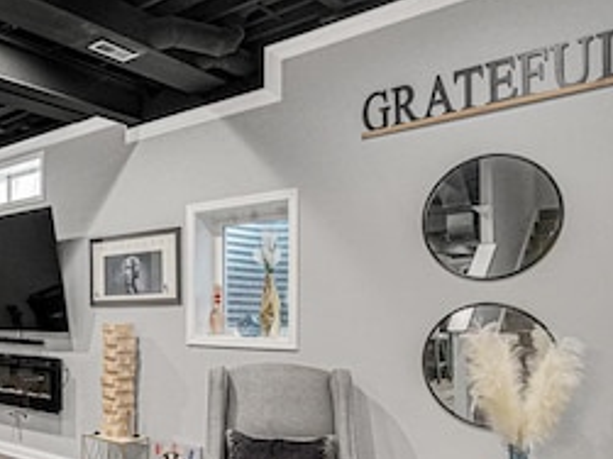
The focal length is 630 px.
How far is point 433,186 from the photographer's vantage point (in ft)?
12.2

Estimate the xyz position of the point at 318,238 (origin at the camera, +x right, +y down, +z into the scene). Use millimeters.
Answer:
(38, 66, 4025)

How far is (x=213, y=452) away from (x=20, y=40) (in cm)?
288

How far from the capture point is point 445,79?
3.78m

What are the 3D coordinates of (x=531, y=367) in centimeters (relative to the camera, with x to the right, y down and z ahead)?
(94, 63, 313)

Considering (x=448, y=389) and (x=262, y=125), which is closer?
(x=448, y=389)

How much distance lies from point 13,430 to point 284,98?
3.99 metres

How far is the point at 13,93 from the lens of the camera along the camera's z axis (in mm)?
4027

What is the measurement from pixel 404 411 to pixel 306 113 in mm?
1871

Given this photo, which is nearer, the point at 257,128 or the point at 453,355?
the point at 453,355

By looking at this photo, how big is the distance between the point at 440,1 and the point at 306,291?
5.59 feet

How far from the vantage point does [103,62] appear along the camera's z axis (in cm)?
419

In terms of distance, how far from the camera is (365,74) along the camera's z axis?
4008mm

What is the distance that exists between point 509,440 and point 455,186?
1.36 metres

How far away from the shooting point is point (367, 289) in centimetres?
384

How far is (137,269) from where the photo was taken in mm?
4805

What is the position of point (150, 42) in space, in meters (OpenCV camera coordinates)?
(-0.93, -1.09, 3.74)

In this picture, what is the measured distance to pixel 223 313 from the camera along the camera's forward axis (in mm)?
4527

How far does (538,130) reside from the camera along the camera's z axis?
354cm

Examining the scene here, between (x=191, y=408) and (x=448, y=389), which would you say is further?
(x=191, y=408)

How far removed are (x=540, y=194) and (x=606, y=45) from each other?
2.24ft
